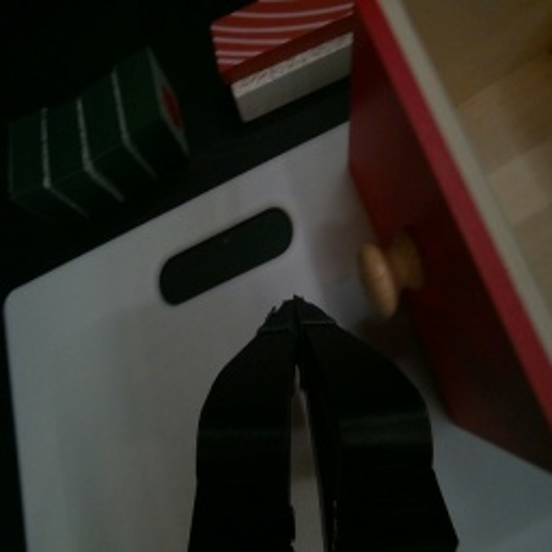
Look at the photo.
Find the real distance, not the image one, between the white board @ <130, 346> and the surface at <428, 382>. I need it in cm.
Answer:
16.0 centimetres
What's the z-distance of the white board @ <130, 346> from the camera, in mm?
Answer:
191 millimetres
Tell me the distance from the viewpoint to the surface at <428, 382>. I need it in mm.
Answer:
167 millimetres
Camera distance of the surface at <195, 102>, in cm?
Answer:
21.4 centimetres
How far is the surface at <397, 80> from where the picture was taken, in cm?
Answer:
9.9 centimetres
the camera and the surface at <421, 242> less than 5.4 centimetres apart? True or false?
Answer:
false
